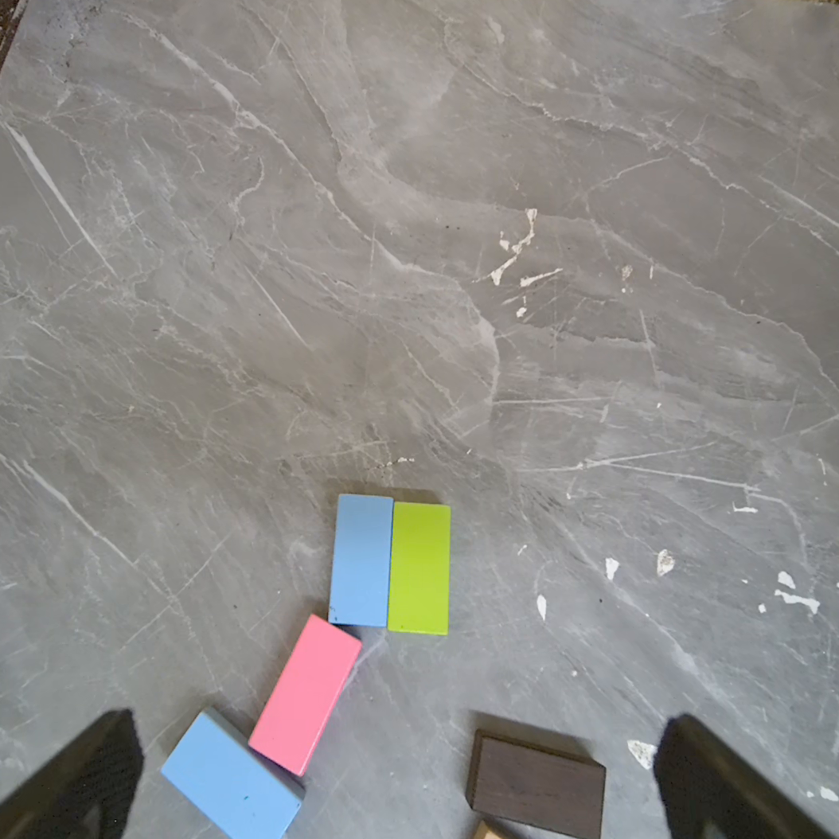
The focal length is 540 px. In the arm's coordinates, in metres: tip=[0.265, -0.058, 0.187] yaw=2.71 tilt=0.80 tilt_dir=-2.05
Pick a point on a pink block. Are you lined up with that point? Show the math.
Pink block: at (322, 660)
Going straight down, the gripper lands at: (369, 672)
Error right in the picture ≈ -0.023 m
Error up in the picture ≈ 0.006 m
Picture right, in the arm's axes = (cos(yaw), sin(yaw)) = (cos(2.71), sin(2.71)) = (-0.908, 0.418)
Picture up, in the arm's axes = (-sin(yaw), cos(yaw)) = (-0.418, -0.908)
Move = error right × picture right + error up × picture up = -0.023 × (-0.908, 0.418) + 0.006 × (-0.418, -0.908) = (0.018, -0.015) m
New position = tip + move = (0.265, -0.058) + (0.018, -0.015) = (0.283, -0.073) m
Distance to move = √(0.018² + (-0.015)²) = 0.023 m
Lined up (within 0.02 m)? 0.023 ≥ 0.02, so no
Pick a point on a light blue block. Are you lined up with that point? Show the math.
Light blue block: at (232, 782)
Going straight down, the gripper lands at: (369, 672)
Error right in the picture ≈ -0.061 m
Error up in the picture ≈ -0.042 m
Picture right, in the arm's axes = (cos(yaw), sin(yaw)) = (cos(2.71), sin(2.71)) = (-0.908, 0.418)
Picture up, in the arm's axes = (-sin(yaw), cos(yaw)) = (-0.418, -0.908)
Move = error right × picture right + error up × picture up = -0.061 × (-0.908, 0.418) + (-0.042) × (-0.418, -0.908) = (0.073, 0.013) m
New position = tip + move = (0.265, -0.058) + (0.073, 0.013) = (0.338, -0.045) m
Distance to move = √(0.073² + 0.013²) = 0.074 m
Lined up (within 0.02 m)? 0.074 ≥ 0.02, so no
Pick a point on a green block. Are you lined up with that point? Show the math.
Green block: at (423, 524)
Going straight down, the gripper lands at: (369, 672)
Error right in the picture ≈ 0.026 m
Error up in the picture ≈ 0.067 m
Picture right, in the arm's axes = (cos(yaw), sin(yaw)) = (cos(2.71), sin(2.71)) = (-0.908, 0.418)
Picture up, in the arm's axes = (-sin(yaw), cos(yaw)) = (-0.418, -0.908)
Move = error right × picture right + error up × picture up = 0.026 × (-0.908, 0.418) + 0.067 × (-0.418, -0.908) = (-0.052, -0.050) m
New position = tip + move = (0.265, -0.058) + (-0.052, -0.050) = (0.213, -0.108) m
Distance to move = √((-0.052)² + (-0.050)²) = 0.072 m
Lined up (within 0.02 m)? 0.072 ≥ 0.02, so no
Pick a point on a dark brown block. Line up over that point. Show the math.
Dark brown block: at (529, 786)
Going straight down, the gripper lands at: (369, 672)
Error right in the picture ≈ 0.072 m
Error up in the picture ≈ -0.045 m
Picture right, in the arm's axes = (cos(yaw), sin(yaw)) = (cos(2.71), sin(2.71)) = (-0.908, 0.418)
Picture up, in the arm's axes = (-sin(yaw), cos(yaw)) = (-0.418, -0.908)
Move = error right × picture right + error up × picture up = 0.072 × (-0.908, 0.418) + (-0.045) × (-0.418, -0.908) = (-0.047, 0.071) m
New position = tip + move = (0.265, -0.058) + (-0.047, 0.071) = (0.218, 0.013) m
Distance to move = √((-0.047)² + 0.071²) = 0.085 m
Lined up before moving (within 0.02 m)? 0.085 ≥ 0.02, so no
